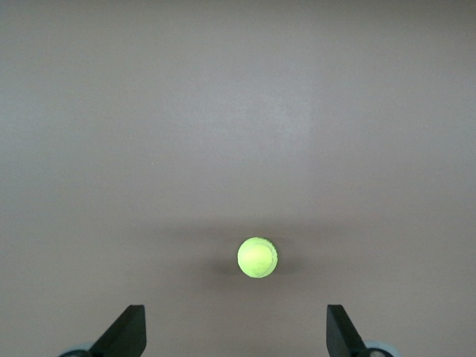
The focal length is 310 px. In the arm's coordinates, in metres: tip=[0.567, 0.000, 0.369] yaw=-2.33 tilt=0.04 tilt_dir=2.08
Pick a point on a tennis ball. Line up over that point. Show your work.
Tennis ball: at (258, 258)
Spot straight below the gripper: (253, 202)
Gap right in the picture ≈ 0.008 m
Gap up in the picture ≈ -0.082 m
Picture right, in the arm's axes = (cos(yaw), sin(yaw)) = (cos(-2.33), sin(-2.33)) = (-0.688, -0.725)
Picture up, in the arm's axes = (-sin(yaw), cos(yaw)) = (0.725, -0.688)
Move = gap right × picture right + gap up × picture up = 0.008 × (-0.688, -0.725) + (-0.082) × (0.725, -0.688) = (-0.065, 0.051) m
New position = tip + move = (0.567, 0.000) + (-0.065, 0.051) = (0.502, 0.051) m
Distance to move = √((-0.065)² + 0.051²) = 0.083 m
Already lined up (within 0.02 m)? 0.083 ≥ 0.02, so no
